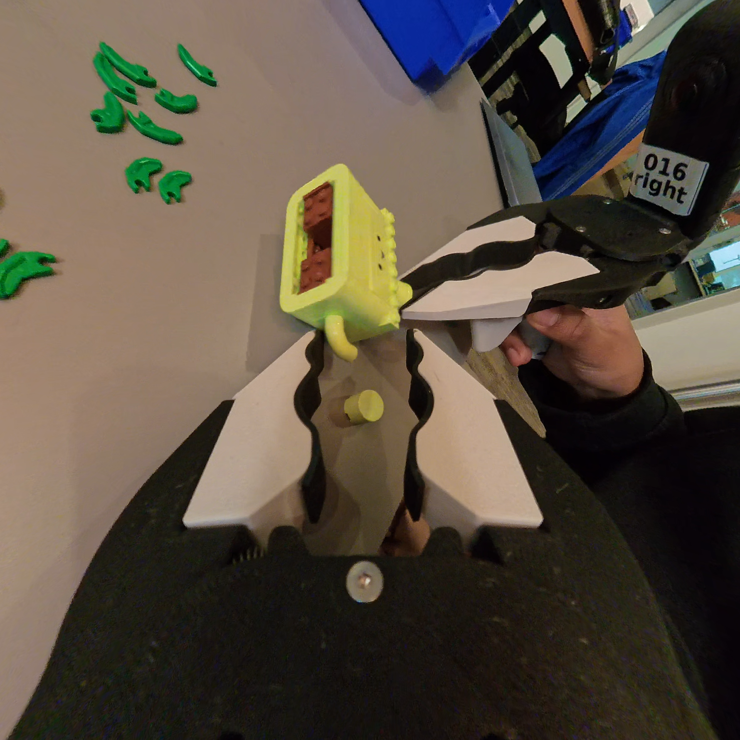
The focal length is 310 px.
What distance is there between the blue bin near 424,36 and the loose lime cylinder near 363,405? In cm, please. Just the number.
34.1

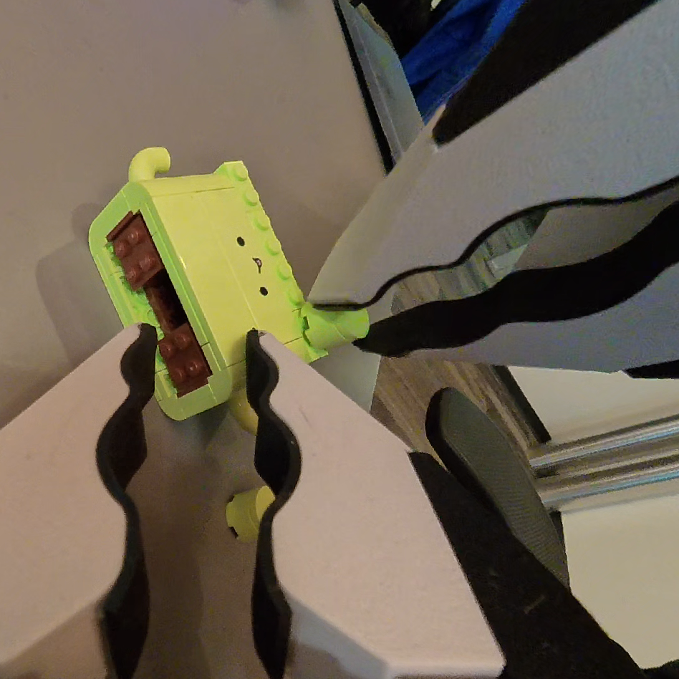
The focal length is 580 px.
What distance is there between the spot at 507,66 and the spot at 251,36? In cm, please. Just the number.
28.4

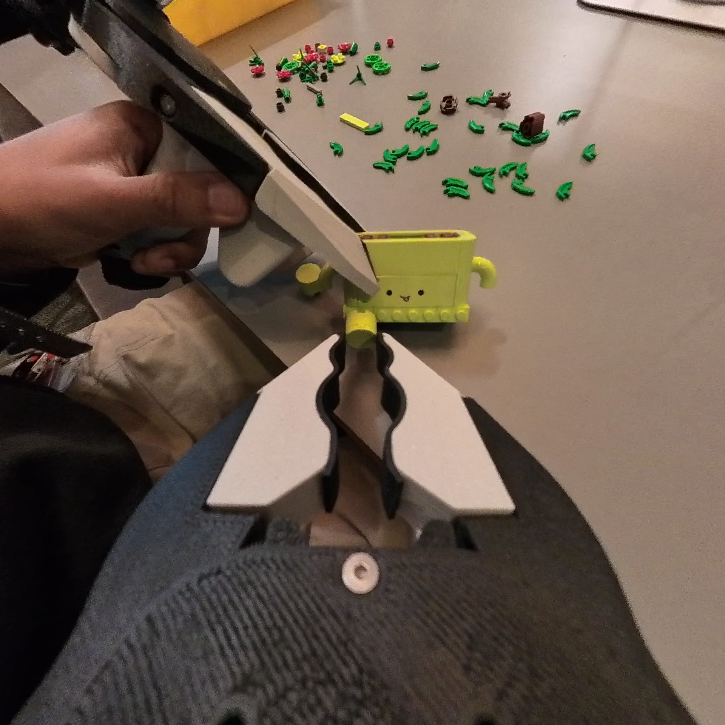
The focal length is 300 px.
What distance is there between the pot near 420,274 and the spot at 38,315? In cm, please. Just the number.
154.5

